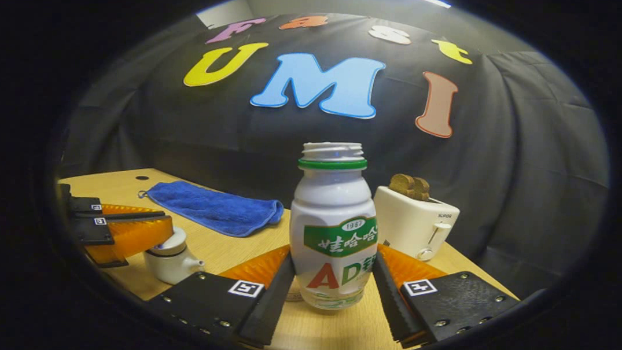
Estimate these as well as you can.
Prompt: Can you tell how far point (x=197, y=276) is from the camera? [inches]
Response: Around 2.4 inches

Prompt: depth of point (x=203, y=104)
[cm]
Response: Around 48.9 centimeters

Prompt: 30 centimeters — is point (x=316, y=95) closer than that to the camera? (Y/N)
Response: N

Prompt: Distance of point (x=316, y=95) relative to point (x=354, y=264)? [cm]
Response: Around 48.6 centimeters

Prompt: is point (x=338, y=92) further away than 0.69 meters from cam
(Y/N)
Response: N

